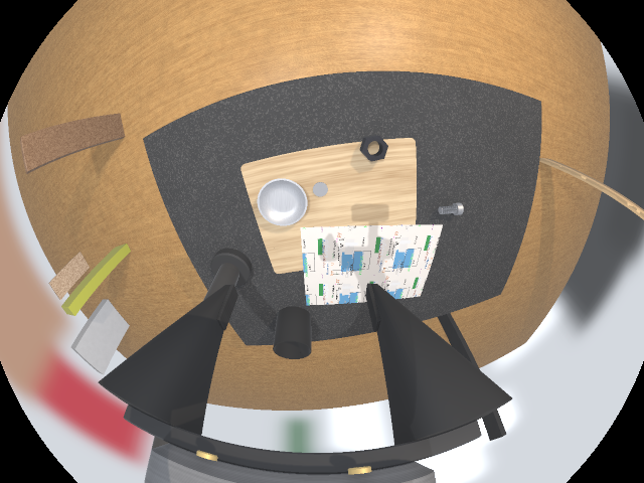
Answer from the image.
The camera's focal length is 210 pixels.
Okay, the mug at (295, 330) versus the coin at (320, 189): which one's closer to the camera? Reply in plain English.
The coin is in front.
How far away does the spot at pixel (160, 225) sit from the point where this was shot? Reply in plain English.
Somewhere near 1234 mm.
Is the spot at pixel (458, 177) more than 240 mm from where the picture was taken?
Yep
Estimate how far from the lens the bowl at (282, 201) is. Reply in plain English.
Roughly 361 mm from the viewpoint.
